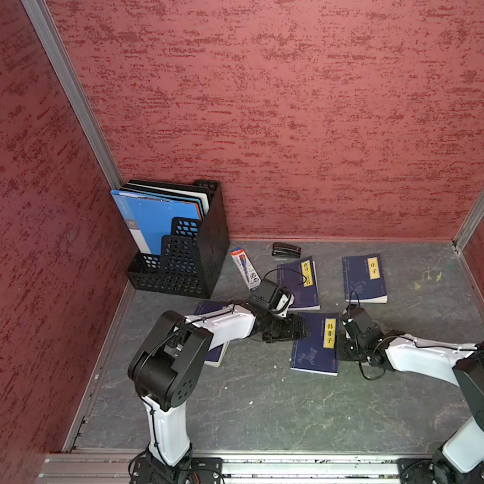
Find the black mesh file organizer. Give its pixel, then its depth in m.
(191, 243), 0.867 m
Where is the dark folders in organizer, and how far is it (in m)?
(201, 195), 0.917 m
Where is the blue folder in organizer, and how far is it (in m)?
(152, 220), 0.927 m
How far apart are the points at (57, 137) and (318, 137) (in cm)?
66.3
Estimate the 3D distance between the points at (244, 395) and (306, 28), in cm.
90.1
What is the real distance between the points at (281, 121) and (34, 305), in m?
0.75
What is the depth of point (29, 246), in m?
0.72
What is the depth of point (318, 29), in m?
0.75
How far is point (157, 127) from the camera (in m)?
0.93
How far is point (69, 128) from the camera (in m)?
0.85
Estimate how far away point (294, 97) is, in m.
0.86
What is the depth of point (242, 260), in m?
1.16
